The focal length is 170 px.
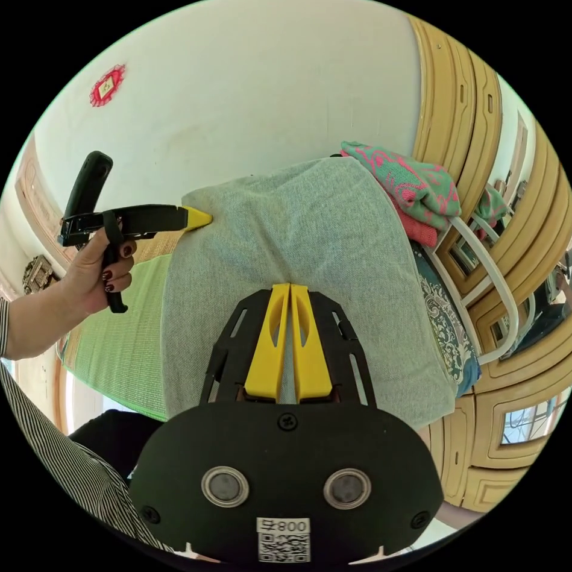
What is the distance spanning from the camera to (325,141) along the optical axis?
62.4 centimetres

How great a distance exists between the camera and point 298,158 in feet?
2.283

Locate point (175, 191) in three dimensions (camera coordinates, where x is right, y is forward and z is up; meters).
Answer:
(-0.637, 0.778, 0.545)

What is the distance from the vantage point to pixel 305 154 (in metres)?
0.679

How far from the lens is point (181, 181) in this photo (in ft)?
2.413

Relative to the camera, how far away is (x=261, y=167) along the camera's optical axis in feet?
2.392

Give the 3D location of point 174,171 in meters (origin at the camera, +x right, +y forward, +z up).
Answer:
(-0.600, 0.680, 0.618)

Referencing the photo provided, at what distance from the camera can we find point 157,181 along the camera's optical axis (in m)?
0.701

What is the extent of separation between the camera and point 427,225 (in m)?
0.330

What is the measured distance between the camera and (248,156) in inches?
26.64

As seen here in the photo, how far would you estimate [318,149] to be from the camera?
0.661 meters

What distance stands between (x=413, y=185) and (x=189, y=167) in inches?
37.97

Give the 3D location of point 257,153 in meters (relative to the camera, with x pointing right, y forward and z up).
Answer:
(-0.138, 0.669, 0.635)
